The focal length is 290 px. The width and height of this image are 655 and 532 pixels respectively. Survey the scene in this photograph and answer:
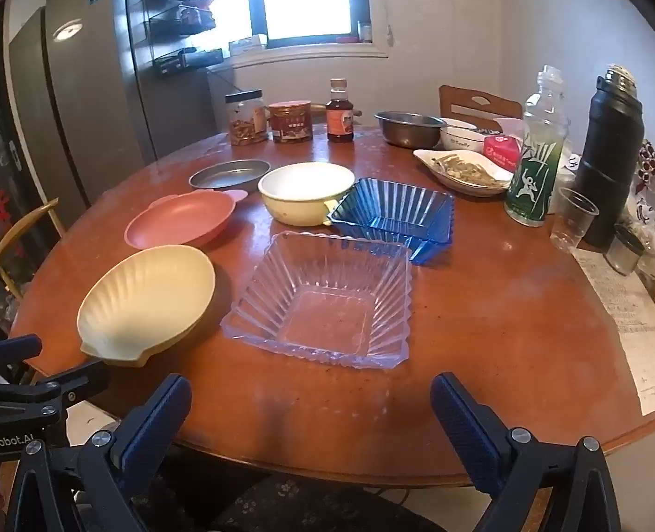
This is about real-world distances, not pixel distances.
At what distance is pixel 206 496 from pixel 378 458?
22.2cm

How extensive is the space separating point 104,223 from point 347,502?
0.566 m

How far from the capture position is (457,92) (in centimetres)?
100.1

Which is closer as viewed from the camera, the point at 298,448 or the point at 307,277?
the point at 298,448

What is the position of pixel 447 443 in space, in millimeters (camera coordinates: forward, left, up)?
(145, -78, -110)

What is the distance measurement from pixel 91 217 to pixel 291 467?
59.1cm

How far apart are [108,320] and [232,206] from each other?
0.194 m

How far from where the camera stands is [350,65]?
3.829 feet

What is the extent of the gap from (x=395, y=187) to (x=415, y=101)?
1.239 metres

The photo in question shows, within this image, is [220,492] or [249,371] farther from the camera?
[220,492]

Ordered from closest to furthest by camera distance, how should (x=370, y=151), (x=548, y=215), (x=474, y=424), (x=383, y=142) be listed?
(x=474, y=424) < (x=548, y=215) < (x=370, y=151) < (x=383, y=142)

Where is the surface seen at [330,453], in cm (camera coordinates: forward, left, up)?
(14.5, -0.3, -11.2)

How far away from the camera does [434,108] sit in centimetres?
124.2

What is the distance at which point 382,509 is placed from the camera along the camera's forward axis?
0.699ft

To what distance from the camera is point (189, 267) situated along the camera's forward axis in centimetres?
25.3

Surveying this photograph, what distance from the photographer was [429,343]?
205mm

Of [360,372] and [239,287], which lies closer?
[360,372]

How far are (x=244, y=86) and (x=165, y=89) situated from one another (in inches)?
18.93

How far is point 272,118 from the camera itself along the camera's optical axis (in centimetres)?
60.1

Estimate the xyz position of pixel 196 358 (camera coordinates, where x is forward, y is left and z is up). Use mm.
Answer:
(199, 102, -71)

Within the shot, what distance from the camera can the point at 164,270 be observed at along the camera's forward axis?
25.9cm

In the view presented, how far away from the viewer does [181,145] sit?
3.595 ft

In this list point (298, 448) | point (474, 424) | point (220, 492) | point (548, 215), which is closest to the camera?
point (474, 424)
